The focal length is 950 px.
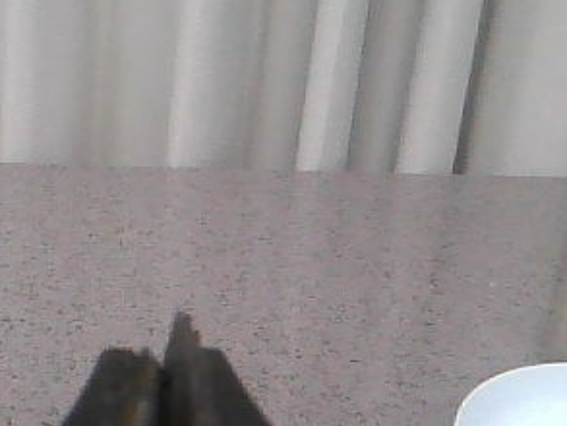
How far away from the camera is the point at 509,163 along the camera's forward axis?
2.746 ft

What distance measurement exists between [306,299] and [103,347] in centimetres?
13.4

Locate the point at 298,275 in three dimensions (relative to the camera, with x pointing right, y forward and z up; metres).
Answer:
(0.009, 0.589, -0.039)

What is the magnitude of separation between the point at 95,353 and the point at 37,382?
0.038m

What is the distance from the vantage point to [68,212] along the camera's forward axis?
0.641 m

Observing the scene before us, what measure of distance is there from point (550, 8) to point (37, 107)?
16.20 inches

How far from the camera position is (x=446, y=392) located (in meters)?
0.486

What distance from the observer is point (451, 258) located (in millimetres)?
643

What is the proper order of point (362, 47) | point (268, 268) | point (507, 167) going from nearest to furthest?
point (268, 268)
point (362, 47)
point (507, 167)

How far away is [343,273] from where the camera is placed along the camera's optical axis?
23.61 inches

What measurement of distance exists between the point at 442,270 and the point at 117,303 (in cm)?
21.6

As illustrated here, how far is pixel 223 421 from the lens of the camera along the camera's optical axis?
3.68 inches

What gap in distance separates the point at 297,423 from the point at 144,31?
0.377m

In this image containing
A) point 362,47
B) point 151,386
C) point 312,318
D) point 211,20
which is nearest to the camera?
point 151,386

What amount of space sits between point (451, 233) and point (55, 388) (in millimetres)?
340

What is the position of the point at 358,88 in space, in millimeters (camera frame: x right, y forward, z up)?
(60, 772, 100)

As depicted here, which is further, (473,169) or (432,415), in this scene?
(473,169)

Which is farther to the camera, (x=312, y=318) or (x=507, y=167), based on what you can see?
(x=507, y=167)

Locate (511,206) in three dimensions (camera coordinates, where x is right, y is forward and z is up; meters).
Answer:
(0.172, 0.752, 0.005)

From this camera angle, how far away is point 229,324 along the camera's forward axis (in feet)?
1.708

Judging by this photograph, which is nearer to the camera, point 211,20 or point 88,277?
point 88,277

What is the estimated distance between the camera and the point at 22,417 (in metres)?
0.417

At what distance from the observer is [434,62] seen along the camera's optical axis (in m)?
0.776
